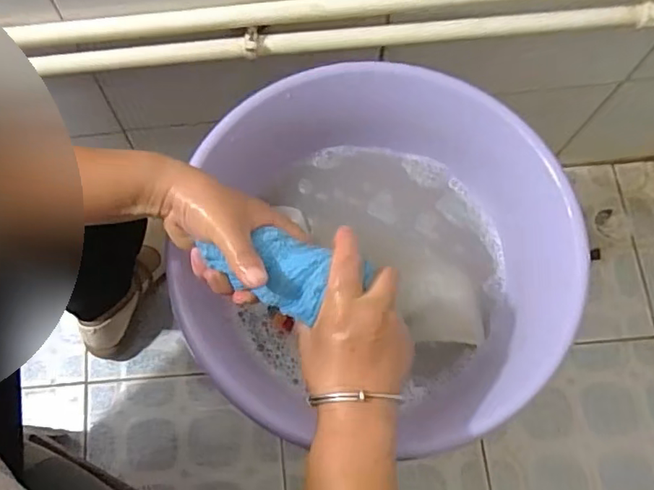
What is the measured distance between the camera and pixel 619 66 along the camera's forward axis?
2.494ft

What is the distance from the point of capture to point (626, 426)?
0.871 m

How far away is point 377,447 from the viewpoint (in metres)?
0.355

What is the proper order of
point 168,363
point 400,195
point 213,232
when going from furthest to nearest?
point 168,363
point 400,195
point 213,232

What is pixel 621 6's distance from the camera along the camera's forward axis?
1.979ft

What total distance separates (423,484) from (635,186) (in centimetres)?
61.6

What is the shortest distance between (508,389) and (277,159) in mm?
335

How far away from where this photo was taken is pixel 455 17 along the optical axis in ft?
1.944

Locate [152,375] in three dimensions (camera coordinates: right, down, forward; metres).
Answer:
(-0.276, 0.207, 0.843)

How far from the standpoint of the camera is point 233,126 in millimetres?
553

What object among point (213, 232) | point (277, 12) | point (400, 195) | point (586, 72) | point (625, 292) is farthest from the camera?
point (625, 292)

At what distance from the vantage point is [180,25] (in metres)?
0.566

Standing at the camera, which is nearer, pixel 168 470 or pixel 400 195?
pixel 400 195

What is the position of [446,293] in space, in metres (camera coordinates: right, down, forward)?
(0.123, 0.052, 0.596)

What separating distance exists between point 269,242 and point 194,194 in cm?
6.7

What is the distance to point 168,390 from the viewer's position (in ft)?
2.744

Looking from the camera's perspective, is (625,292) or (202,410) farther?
(625,292)

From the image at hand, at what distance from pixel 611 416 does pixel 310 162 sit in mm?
623

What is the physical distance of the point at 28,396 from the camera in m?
0.815

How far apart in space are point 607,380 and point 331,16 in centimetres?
70.9

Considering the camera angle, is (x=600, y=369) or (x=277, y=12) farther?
(x=600, y=369)

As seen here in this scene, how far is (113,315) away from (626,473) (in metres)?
0.783

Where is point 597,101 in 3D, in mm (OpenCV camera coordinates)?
(366, -194, 825)
